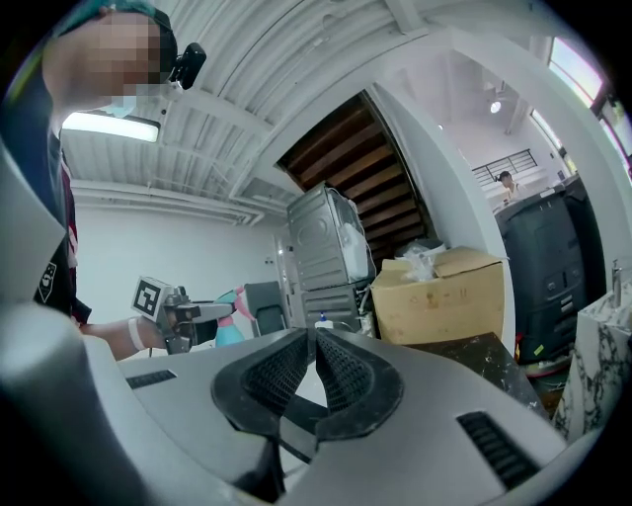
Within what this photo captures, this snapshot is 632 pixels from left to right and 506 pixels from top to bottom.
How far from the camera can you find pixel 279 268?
9.628 feet

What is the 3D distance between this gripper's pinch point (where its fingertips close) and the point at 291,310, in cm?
295.0

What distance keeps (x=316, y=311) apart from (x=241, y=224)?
225.7 centimetres

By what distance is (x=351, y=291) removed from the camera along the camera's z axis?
98.3 cm

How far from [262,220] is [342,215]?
7.368 ft

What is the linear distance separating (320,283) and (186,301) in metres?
0.961

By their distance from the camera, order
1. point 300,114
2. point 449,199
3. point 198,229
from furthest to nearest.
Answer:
point 198,229 > point 300,114 > point 449,199

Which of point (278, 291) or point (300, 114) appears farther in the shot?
point (278, 291)

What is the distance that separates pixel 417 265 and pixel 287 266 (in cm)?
266.0

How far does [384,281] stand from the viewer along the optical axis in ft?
2.437

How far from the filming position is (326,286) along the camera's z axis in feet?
3.646

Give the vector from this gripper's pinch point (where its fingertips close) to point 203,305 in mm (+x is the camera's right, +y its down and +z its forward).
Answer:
(-195, 44, 117)

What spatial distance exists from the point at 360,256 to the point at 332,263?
247 millimetres

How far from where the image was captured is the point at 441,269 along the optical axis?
1.706 feet

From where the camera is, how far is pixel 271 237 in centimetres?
301.7

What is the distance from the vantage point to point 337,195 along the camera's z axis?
4.127 feet

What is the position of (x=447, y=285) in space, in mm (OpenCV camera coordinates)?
(465, 117, 420)

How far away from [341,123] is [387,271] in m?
1.556

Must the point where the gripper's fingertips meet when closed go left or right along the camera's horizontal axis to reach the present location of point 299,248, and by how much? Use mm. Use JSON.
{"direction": "left", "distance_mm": 138}

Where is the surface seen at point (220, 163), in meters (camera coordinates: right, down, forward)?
(-1.243, -1.154, 1.581)

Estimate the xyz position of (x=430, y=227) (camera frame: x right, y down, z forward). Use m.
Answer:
(1.786, -0.382, 1.999)

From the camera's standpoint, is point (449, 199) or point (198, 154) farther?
point (198, 154)

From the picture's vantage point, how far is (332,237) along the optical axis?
1.101 m

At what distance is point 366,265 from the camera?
117.6cm

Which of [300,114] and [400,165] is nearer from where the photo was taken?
[300,114]

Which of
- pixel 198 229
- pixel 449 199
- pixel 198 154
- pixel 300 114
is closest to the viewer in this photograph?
pixel 449 199

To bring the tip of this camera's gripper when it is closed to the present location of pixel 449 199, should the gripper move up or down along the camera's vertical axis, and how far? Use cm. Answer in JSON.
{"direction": "up", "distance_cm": 42.2}
